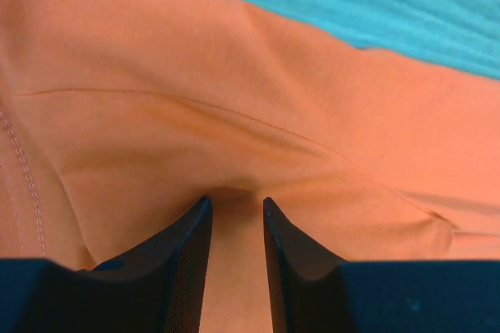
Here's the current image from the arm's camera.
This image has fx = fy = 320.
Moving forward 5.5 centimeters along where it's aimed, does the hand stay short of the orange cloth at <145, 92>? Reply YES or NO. NO
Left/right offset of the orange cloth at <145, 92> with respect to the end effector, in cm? With respect to the gripper tips, the lateral displacement of the orange cloth at <145, 92> is 3.8 centimeters left.
